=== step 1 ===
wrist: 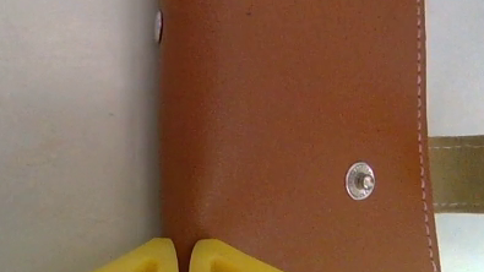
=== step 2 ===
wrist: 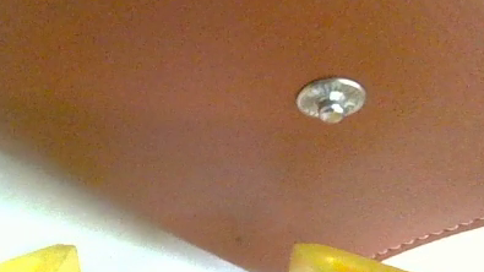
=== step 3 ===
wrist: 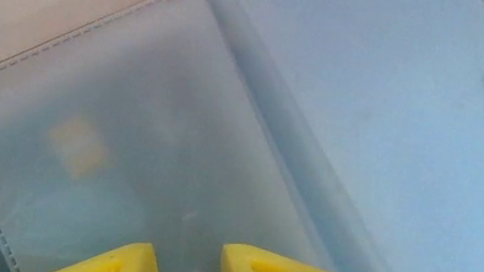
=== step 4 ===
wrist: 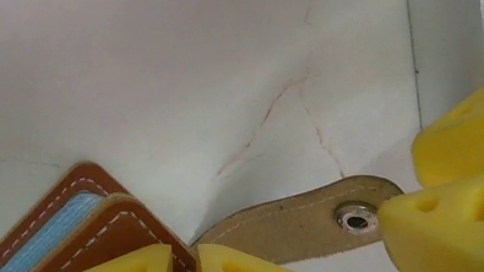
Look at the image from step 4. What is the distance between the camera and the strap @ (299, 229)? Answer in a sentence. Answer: It's about 12.2 centimeters away.
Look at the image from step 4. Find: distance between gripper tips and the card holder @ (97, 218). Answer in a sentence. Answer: I estimate 2.0 centimeters.
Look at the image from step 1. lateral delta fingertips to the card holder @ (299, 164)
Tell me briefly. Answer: Roughly 2.4 centimeters to the right.
